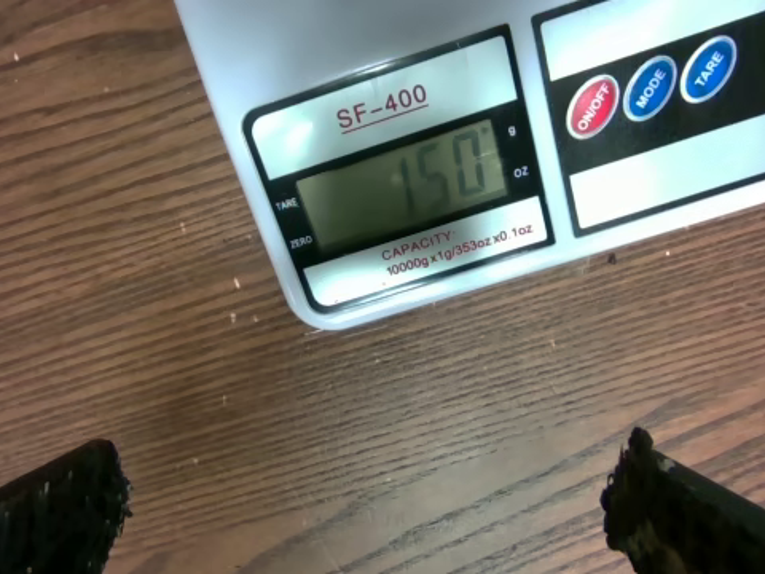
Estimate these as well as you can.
which direction should the robot hand go, and how much, to face the scale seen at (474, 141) straight on
[inches] Reply in plain English.
Shift it 1.0 in right and 1.9 in up.
